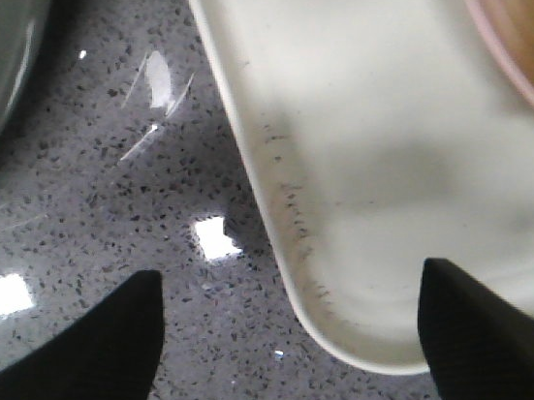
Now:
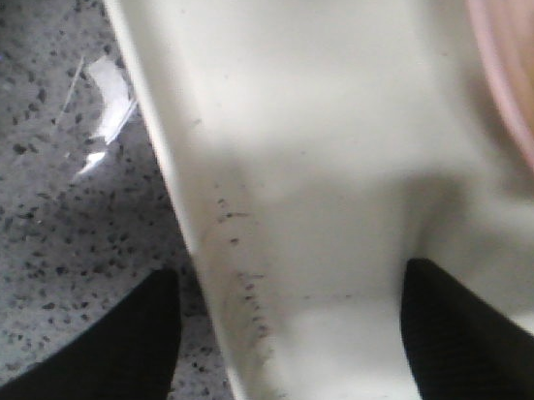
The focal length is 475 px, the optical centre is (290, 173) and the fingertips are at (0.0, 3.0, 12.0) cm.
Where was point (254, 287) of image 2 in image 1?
[295, 196]
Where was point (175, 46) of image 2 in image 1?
[229, 4]
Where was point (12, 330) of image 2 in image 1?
[107, 239]
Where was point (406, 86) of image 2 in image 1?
[411, 27]
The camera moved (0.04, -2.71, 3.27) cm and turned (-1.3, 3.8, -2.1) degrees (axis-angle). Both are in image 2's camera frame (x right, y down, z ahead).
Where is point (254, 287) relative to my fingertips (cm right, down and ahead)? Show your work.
Match in image 1: (295, 196)
Lens distortion: small
Corrected for the turn = (295, 196) rotated by (1.3, -3.8, 2.1) degrees = (263, 185)
Shift in y = 185 - 287 = -102 px
Pixels from centre = 185 - 173 = 12 px
Depth = (focal length * move down - pixels from centre * move ahead) / shift = (475 * (-2.71) - 12 * 3.27) / (-102) = (-1287.25 - 39.24) / (-102) = -1326.49 / (-102) = 13.0 cm
Right of the camera = (x - centre x) * depth / focal length = (254 - 290) * 13.0 / 475 = -1.0 cm
Down from the camera = (y - centre y) * depth / focal length = (287 - 173) * 13.0 / 475 = 3.1 cm
From the fingertips = (right, down, depth) - fingertips = (-1.0, 3.1, 13.0) - (0.0, 3.0, 12.0) = (-1.0, 0.1, 1.0) cm
Between the fingers? maybe
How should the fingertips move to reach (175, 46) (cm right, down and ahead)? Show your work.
Match in image 1: (229, 4)
Lens distortion: small
Corrected for the turn = (229, 4) rotated by (1.3, -3.8, 2.1) degrees = (203, -13)
Shift in y = -13 - 46 = -59 px
Pixels from centre = -13 - 173 = -186 px
Depth = (focal length * move down - pixels from centre * move ahead) / shift = (475 * (-2.71) - (-186) * 3.27) / (-59) = (-1287.25 - (-608.22)) / (-59) = -679.03 / (-59) = 11.5 cm
Right of the camera = (x - centre x) * depth / focal length = (175 - 290) * 11.5 / 475 = -2.8 cm
Down from the camera = (y - centre y) * depth / focal length = (46 - 173) * 11.5 / 475 = -3.1 cm
From the fingertips = (right, down, depth) - fingertips = (-2.8, -3.1, 11.5) - (0.0, 3.0, 12.0) = (-2.8, -6.1, -0.5) cm
Between the fingers? no
